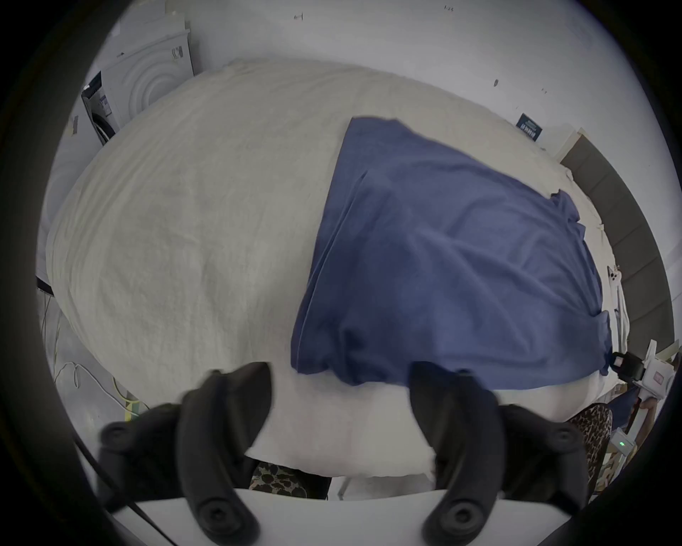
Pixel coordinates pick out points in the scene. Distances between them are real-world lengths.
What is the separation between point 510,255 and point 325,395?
0.881 feet

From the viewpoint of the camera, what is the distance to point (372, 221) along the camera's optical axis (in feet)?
0.571

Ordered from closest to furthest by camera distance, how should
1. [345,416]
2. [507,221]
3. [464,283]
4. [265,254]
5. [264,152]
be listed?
[345,416] → [265,254] → [464,283] → [264,152] → [507,221]

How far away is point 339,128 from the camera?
9.17 inches

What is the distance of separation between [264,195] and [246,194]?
0.064 ft

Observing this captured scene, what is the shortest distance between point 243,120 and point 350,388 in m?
0.373

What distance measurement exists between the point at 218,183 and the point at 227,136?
0.106 m

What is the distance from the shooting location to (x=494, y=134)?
1.229ft

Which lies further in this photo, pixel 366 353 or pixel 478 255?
pixel 478 255

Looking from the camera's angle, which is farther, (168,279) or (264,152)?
(264,152)

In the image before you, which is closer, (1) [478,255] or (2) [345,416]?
(2) [345,416]

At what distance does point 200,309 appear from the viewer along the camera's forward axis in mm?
131

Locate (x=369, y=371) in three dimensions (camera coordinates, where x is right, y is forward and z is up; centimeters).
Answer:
(1.9, 12.9, -6.8)

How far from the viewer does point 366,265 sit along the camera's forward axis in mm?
158

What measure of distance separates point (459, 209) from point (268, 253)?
221 millimetres

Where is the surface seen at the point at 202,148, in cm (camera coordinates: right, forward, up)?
(-19.5, 20.1, 17.5)

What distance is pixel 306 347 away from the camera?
0.412 feet

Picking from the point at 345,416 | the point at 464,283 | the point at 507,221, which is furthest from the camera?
the point at 507,221

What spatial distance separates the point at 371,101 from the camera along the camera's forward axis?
29.4cm

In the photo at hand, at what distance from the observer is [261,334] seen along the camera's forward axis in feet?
0.430

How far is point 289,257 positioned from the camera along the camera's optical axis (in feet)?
0.507

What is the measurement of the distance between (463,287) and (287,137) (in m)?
0.271

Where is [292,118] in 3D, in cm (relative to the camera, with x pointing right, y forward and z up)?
(-7.3, 23.7, 23.3)
